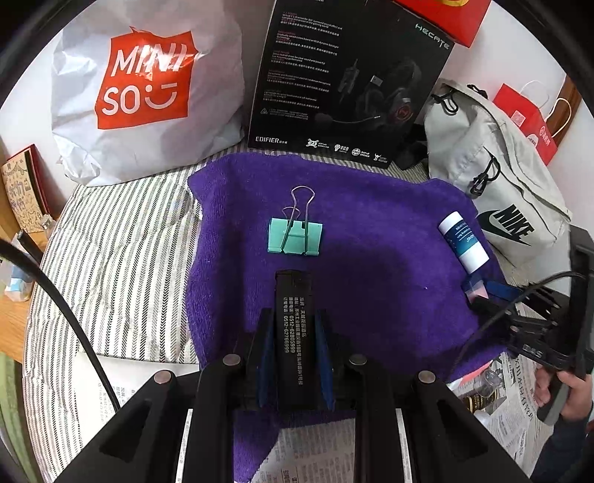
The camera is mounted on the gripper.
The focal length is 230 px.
> Can you estimate how far pixel x=401, y=307 is from pixel x=377, y=235 in centimetres? Answer in JSON.
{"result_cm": 7.7}
> depth from camera for pixel x=401, y=307
(Unit: centimetres) Answer in JSON.
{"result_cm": 18.0}
> Can you tell me whether pixel x=397, y=164 or pixel x=377, y=235 is closer to the camera? Answer in JSON.
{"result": "pixel x=377, y=235"}
> How much distance separates the camera from pixel x=365, y=253 in centimetres? Answer in JSON.
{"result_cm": 20.2}
